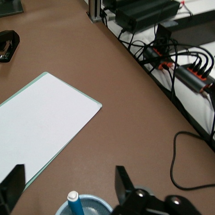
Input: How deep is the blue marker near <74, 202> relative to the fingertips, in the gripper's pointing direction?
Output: 47 mm.
